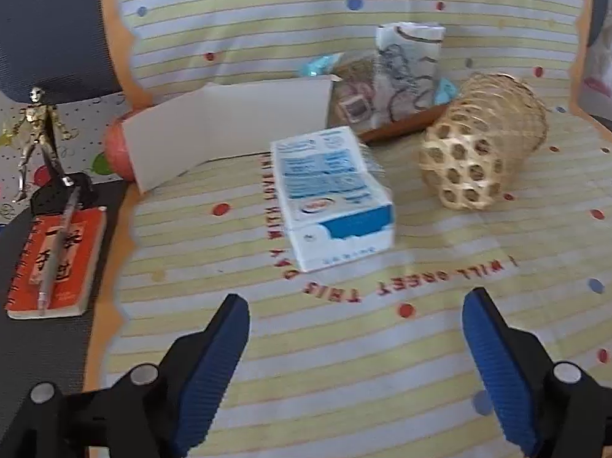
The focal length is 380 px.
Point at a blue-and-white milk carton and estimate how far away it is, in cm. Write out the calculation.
Location: (333, 199)
Endpoints: (281, 210), (381, 183)
Size in pixels = √((381 − 281)² + (210 − 183)²) = 104 px
True size ≈ 6.7 cm
Distance = focal length × true size / size in pixels = 380 × 6.7 / 104 = 24.5 cm
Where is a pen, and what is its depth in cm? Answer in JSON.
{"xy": [54, 255], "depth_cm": 22.0}
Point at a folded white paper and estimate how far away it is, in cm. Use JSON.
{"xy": [228, 133], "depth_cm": 34.4}
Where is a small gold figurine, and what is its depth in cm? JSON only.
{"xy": [40, 135], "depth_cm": 25.6}
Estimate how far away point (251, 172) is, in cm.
33.0
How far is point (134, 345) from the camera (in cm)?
19.7
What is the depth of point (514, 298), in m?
0.223
